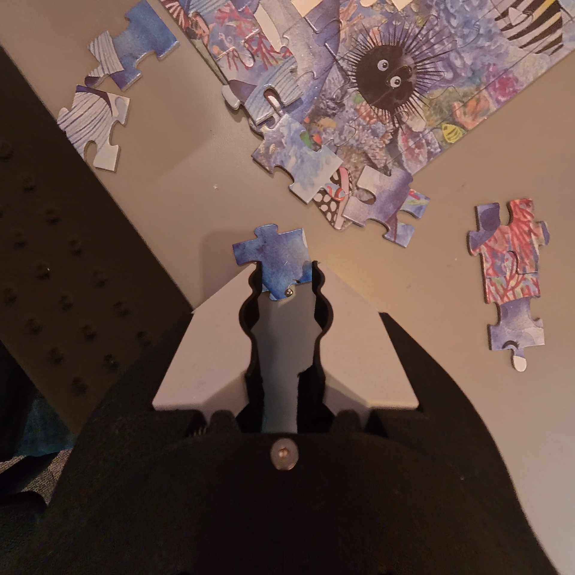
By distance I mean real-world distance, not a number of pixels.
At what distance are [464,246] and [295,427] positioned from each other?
0.161m

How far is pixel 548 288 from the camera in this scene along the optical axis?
15.4 cm

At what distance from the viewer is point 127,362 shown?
0.139 m

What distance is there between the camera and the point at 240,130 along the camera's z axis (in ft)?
0.502

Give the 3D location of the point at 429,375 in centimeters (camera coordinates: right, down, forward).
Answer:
(4.1, 2.6, 7.0)

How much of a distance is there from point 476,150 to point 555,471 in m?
0.215

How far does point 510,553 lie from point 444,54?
226mm

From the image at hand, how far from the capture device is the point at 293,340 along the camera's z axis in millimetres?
158

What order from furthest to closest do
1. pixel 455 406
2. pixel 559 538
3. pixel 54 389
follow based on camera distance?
1. pixel 559 538
2. pixel 54 389
3. pixel 455 406

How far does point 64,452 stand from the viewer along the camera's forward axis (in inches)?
31.36

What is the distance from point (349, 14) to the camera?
5.85 inches

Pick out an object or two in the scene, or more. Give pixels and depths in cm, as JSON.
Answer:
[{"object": "dark perforated panel", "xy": [62, 217], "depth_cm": 13.6}, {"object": "joined coral strip", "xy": [510, 264], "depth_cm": 15.4}]

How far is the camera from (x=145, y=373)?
0.229ft

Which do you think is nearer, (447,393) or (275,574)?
(275,574)

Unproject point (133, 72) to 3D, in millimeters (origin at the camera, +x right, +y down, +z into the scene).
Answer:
(-96, -135, 151)

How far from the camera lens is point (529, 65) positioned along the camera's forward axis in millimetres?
149

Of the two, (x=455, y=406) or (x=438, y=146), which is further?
(x=438, y=146)

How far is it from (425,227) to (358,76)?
10.3cm
